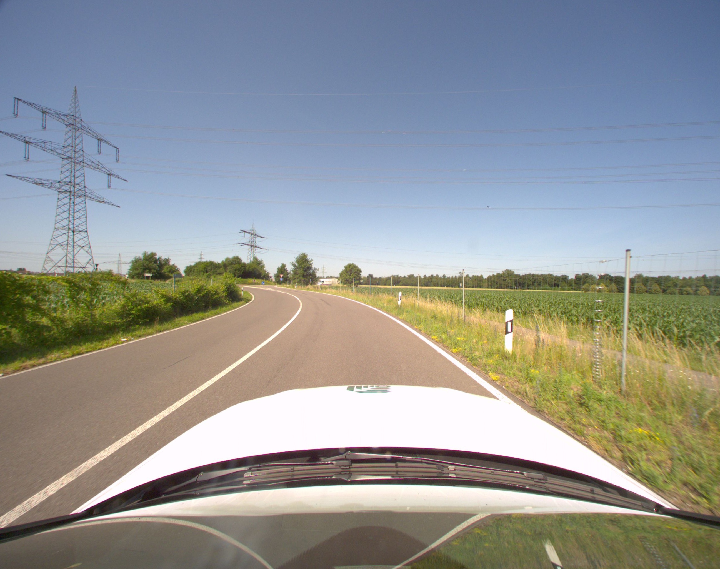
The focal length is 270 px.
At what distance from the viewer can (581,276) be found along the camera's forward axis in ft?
14.5

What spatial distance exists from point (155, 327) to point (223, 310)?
6.50 meters

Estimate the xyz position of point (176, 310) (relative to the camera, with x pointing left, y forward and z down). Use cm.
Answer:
(933, 1333, 134)

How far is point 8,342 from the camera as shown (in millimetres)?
6507

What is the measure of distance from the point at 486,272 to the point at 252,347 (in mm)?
6436

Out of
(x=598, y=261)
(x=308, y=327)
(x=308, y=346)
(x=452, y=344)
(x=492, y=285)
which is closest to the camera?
(x=598, y=261)

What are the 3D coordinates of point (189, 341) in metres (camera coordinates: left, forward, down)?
(5.11, 7.87, 1.68)

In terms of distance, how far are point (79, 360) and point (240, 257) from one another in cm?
7206

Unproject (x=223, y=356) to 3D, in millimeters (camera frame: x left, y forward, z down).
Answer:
(3191, 6057, 1623)

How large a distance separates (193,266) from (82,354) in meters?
76.9

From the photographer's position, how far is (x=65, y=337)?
782 centimetres

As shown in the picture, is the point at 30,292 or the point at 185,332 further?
the point at 185,332

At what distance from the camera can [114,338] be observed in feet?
27.0

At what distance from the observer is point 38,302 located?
7263 mm

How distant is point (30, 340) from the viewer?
7016mm

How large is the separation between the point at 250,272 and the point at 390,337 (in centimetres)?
7588

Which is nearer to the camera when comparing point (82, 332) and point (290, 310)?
point (82, 332)

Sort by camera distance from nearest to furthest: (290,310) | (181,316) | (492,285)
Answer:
(492,285) → (181,316) → (290,310)

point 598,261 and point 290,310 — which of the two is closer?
point 598,261

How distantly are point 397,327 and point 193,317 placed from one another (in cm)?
1037

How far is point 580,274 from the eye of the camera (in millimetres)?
4423

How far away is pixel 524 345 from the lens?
5.38 metres

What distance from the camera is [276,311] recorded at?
1563cm
